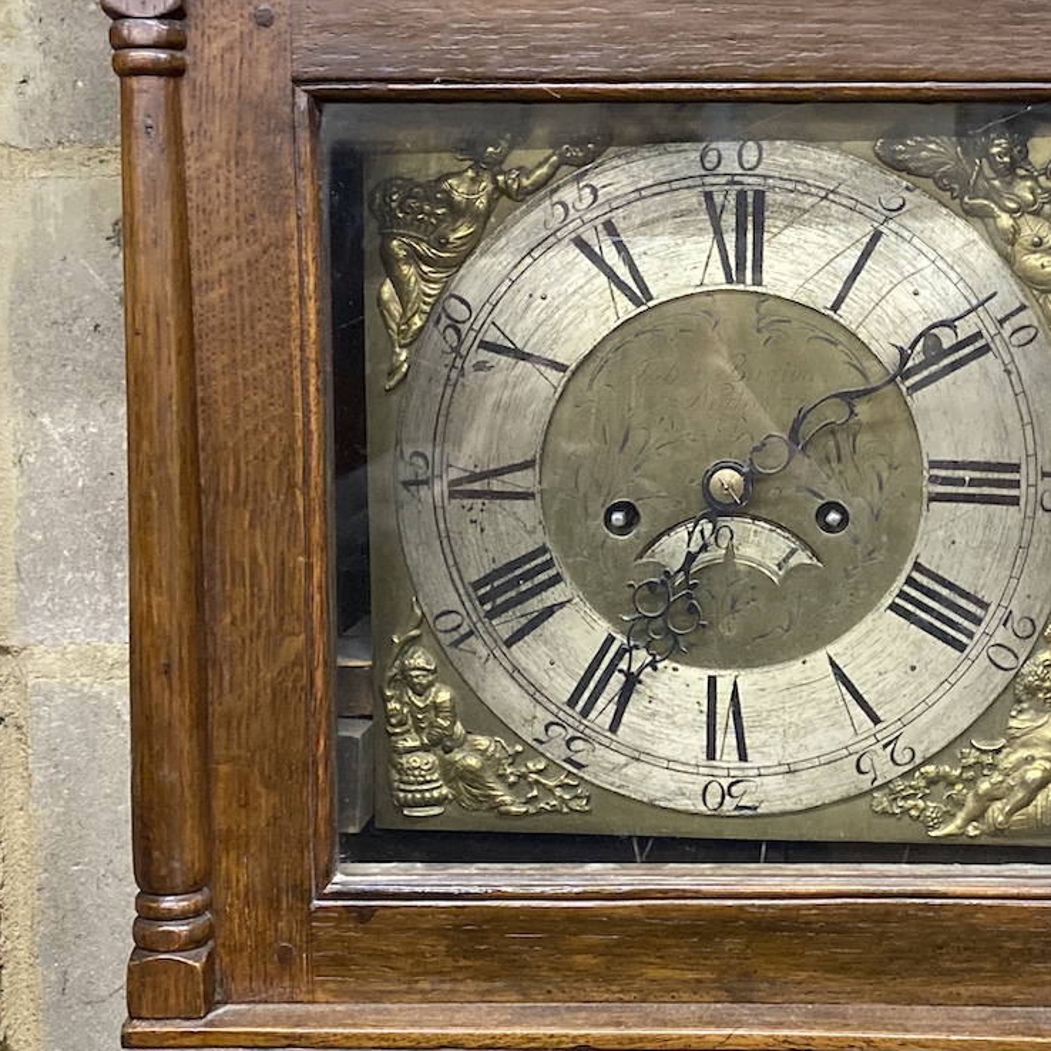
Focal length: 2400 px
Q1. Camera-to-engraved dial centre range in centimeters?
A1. 94.2

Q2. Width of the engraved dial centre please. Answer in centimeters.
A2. 15.1

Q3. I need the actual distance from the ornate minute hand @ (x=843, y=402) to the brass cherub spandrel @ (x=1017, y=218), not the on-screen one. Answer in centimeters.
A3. 9.7

